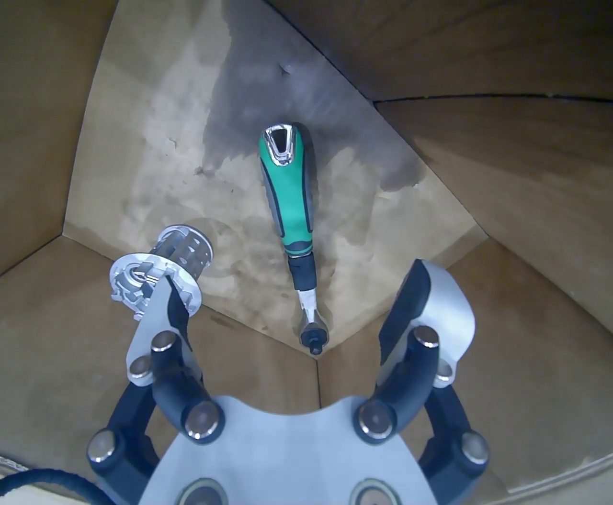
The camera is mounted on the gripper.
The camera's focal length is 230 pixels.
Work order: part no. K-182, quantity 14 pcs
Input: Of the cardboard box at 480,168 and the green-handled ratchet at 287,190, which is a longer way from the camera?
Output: the green-handled ratchet
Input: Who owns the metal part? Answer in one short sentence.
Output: I can't tell who owns it from the photo.
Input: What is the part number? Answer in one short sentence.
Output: The part number is K-182.
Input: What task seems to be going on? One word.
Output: Picking
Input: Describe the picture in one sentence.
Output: A two-fingered gripper points down into a brown bin holding a green-handled tool and a silver cylindrical metal part.
